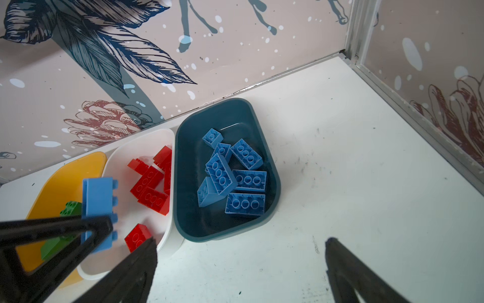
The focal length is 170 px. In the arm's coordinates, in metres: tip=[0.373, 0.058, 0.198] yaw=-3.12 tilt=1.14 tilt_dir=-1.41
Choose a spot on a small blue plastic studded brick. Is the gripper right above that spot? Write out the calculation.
Small blue plastic studded brick: at (212, 138)
Going straight down, the gripper lands at: (279, 270)
Error right in the picture ≈ -0.109 m
Error up in the picture ≈ 0.227 m
Picture right, in the arm's axes = (cos(yaw), sin(yaw)) = (cos(-3.12), sin(-3.12)) = (-1.000, -0.022)
Picture up, in the arm's axes = (-sin(yaw), cos(yaw)) = (0.022, -1.000)
Move = error right × picture right + error up × picture up = -0.109 × (-1.000, -0.022) + 0.227 × (0.022, -1.000) = (0.114, -0.225) m
Target = tip + move = (0.373, 0.058) + (0.114, -0.225) = (0.487, -0.167) m
Distance to move = √(0.114² + (-0.225)²) = 0.252 m
Lined up (within 0.02 m)? 0.252 ≥ 0.02, so no
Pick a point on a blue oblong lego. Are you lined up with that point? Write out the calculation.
Blue oblong lego: at (246, 155)
Going straight down, the gripper lands at: (279, 270)
Error right in the picture ≈ -0.037 m
Error up in the picture ≈ 0.176 m
Picture right, in the arm's axes = (cos(yaw), sin(yaw)) = (cos(-3.12), sin(-3.12)) = (-1.000, -0.022)
Picture up, in the arm's axes = (-sin(yaw), cos(yaw)) = (0.022, -1.000)
Move = error right × picture right + error up × picture up = -0.037 × (-1.000, -0.022) + 0.176 × (0.022, -1.000) = (0.041, -0.175) m
Target = tip + move = (0.373, 0.058) + (0.041, -0.175) = (0.414, -0.117) m
Distance to move = √(0.041² + (-0.175)²) = 0.180 m
Lined up (within 0.02 m)? 0.180 ≥ 0.02, so no
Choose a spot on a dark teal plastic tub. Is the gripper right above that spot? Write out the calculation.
Dark teal plastic tub: at (202, 224)
Going straight down, the gripper lands at: (279, 270)
Error right in the picture ≈ -0.122 m
Error up in the picture ≈ 0.065 m
Picture right, in the arm's axes = (cos(yaw), sin(yaw)) = (cos(-3.12), sin(-3.12)) = (-1.000, -0.022)
Picture up, in the arm's axes = (-sin(yaw), cos(yaw)) = (0.022, -1.000)
Move = error right × picture right + error up × picture up = -0.122 × (-1.000, -0.022) + 0.065 × (0.022, -1.000) = (0.123, -0.062) m
Target = tip + move = (0.373, 0.058) + (0.123, -0.062) = (0.496, -0.004) m
Distance to move = √(0.123² + (-0.062)²) = 0.138 m
Lined up (within 0.02 m)? 0.138 ≥ 0.02, so no
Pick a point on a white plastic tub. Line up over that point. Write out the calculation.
White plastic tub: at (145, 146)
Going straight down, the gripper lands at: (279, 270)
Error right in the picture ≈ -0.271 m
Error up in the picture ≈ 0.229 m
Picture right, in the arm's axes = (cos(yaw), sin(yaw)) = (cos(-3.12), sin(-3.12)) = (-1.000, -0.022)
Picture up, in the arm's axes = (-sin(yaw), cos(yaw)) = (0.022, -1.000)
Move = error right × picture right + error up × picture up = -0.271 × (-1.000, -0.022) + 0.229 × (0.022, -1.000) = (0.276, -0.223) m
Target = tip + move = (0.373, 0.058) + (0.276, -0.223) = (0.649, -0.165) m
Distance to move = √(0.276² + (-0.223)²) = 0.355 m
Lined up already (within 0.02 m)? 0.355 ≥ 0.02, so no
